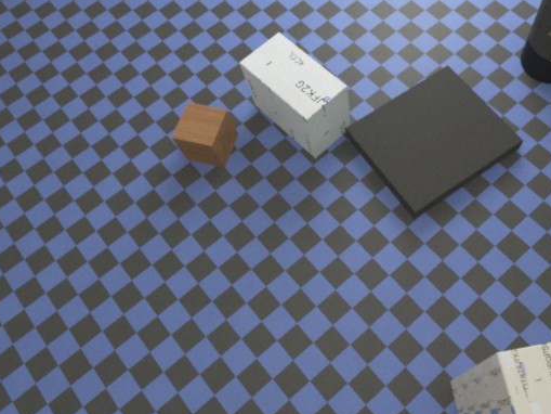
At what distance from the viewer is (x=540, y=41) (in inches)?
21.53

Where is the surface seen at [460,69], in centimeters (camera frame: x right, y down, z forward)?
(24.7, -18.4, 62.0)

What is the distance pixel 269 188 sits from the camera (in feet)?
1.966

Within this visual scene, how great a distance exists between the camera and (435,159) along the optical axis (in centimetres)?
54.9

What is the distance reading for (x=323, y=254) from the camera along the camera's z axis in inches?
21.62

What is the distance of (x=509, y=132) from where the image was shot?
0.545 meters

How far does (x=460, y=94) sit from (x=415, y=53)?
103mm

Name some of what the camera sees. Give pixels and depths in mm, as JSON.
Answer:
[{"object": "box", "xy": [432, 140], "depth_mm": 561}, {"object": "cube", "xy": [206, 134], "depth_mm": 586}]

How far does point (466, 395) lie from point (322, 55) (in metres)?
0.475

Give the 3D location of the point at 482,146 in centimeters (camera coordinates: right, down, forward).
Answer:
(24.5, -7.2, 54.5)

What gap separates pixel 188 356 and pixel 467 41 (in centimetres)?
53.6

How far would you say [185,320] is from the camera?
54.9cm

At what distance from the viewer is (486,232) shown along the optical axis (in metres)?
0.521

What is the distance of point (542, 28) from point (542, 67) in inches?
2.11

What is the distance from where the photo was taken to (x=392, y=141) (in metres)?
0.571
